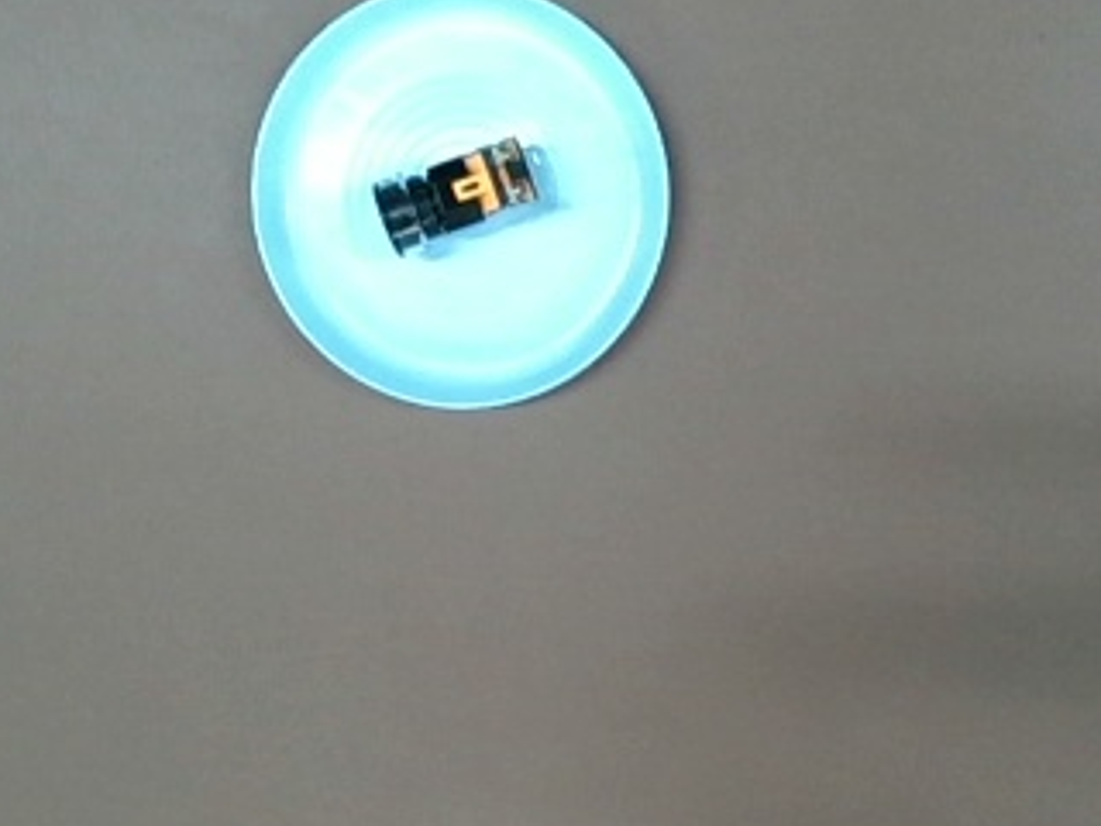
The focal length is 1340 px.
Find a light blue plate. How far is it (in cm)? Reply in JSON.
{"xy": [445, 67], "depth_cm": 58.7}
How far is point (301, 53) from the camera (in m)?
0.597
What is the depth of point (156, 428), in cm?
63.0
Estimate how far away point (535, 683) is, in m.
0.644
